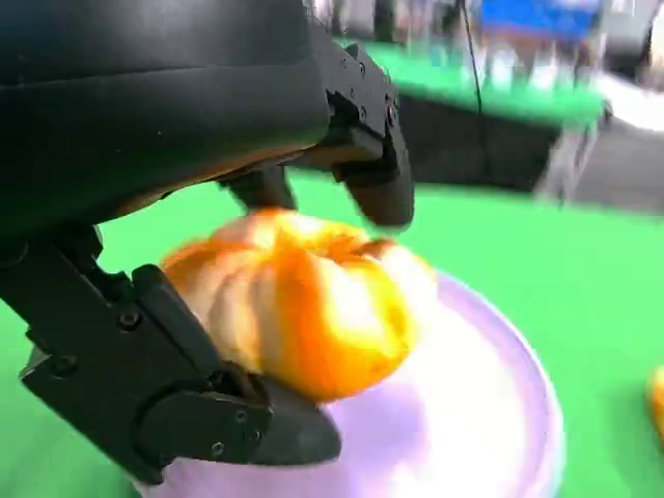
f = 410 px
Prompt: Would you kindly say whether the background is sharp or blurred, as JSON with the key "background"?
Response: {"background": "blurred"}

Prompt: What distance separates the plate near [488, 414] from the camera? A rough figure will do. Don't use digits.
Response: Seven inches.

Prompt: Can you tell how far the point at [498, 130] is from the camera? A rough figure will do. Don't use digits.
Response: Thirty-two inches.

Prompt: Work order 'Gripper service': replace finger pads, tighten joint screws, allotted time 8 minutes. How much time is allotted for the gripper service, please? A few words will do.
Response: 8 minutes

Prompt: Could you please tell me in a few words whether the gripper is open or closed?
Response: Closed around an object

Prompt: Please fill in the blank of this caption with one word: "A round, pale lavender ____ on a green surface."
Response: Plate

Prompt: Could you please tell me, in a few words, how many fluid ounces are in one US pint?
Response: 16 fluid ounces

